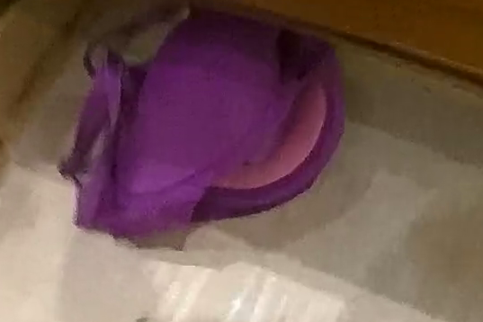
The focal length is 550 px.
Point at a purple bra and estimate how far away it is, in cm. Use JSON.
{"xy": [233, 119], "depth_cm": 24.0}
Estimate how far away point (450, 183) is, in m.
0.28
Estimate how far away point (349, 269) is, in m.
0.28
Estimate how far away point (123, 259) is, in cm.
30.9
